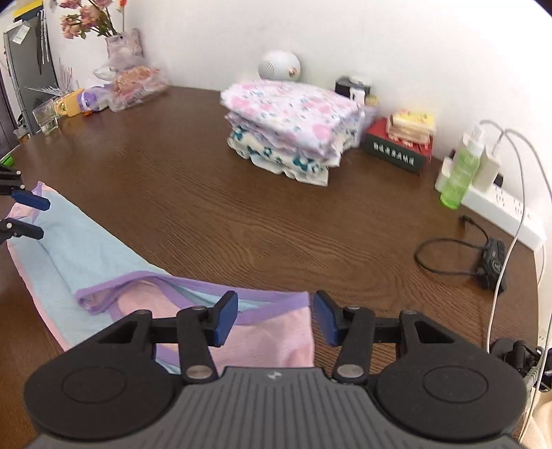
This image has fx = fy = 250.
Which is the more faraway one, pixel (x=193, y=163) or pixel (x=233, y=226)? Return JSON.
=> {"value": "pixel (x=193, y=163)"}
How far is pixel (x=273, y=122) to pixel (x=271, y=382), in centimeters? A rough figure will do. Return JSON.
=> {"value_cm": 29}
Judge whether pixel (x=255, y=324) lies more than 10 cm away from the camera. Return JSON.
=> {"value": true}
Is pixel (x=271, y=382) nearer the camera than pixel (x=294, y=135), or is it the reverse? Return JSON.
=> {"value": "pixel (x=271, y=382)"}
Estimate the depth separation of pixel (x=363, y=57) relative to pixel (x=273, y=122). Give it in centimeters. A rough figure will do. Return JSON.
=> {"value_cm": 9}
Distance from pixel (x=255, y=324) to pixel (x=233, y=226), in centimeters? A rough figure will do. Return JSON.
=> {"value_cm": 12}
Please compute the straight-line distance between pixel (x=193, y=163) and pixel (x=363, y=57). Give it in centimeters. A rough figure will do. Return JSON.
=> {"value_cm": 35}
